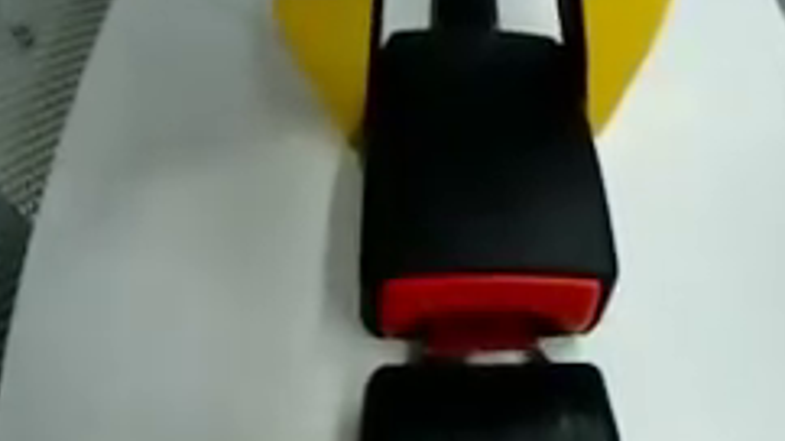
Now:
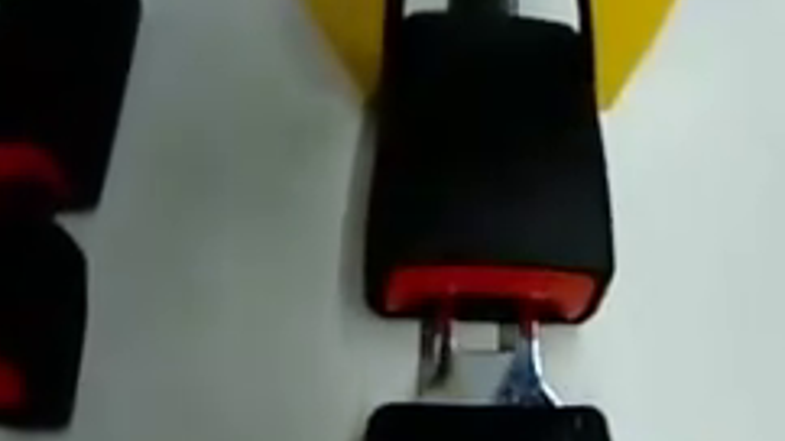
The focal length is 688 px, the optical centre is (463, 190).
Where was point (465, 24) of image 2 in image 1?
moved
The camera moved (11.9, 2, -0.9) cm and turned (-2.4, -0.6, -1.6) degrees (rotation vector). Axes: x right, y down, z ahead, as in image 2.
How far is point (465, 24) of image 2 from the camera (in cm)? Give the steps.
In image 1: it moved, so can't triangulate
Estimated depth ~ 16.1 cm
